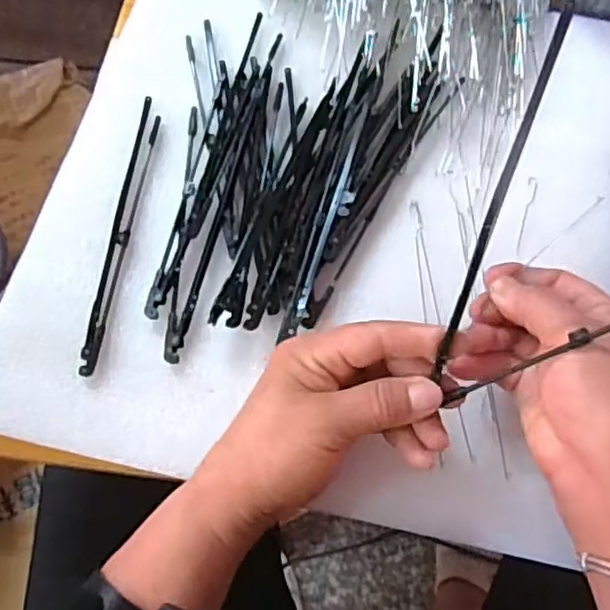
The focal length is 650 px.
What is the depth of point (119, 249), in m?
0.397
